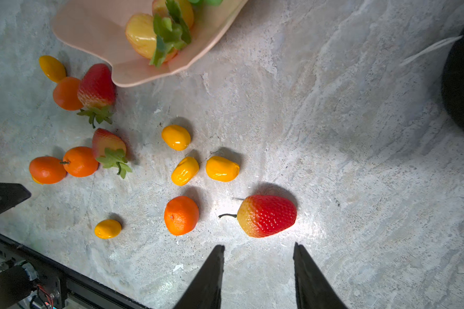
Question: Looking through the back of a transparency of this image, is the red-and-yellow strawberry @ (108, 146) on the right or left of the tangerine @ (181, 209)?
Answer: Right

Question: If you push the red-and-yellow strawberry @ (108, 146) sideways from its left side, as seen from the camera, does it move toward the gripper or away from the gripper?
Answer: Toward the gripper

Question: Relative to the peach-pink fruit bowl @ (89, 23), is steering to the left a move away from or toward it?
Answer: Toward

